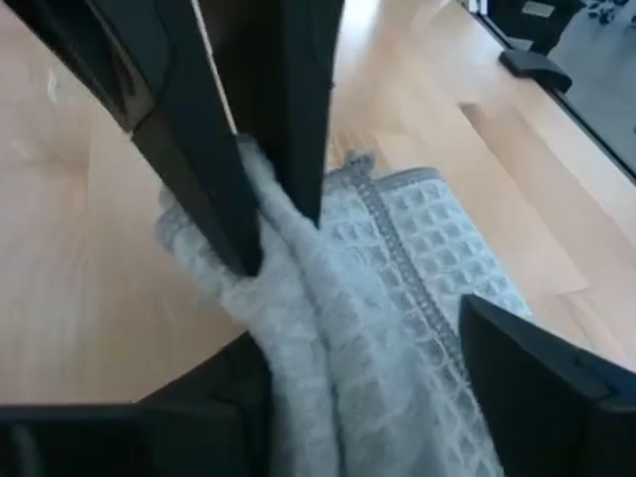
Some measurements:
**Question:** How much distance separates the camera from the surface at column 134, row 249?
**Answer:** 137mm

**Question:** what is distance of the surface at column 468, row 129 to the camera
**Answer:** 234mm

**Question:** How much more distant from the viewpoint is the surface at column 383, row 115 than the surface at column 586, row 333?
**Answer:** 66mm

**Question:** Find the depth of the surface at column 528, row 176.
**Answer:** 217mm

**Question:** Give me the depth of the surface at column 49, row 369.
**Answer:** 110mm

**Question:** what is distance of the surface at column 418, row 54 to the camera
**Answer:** 281mm

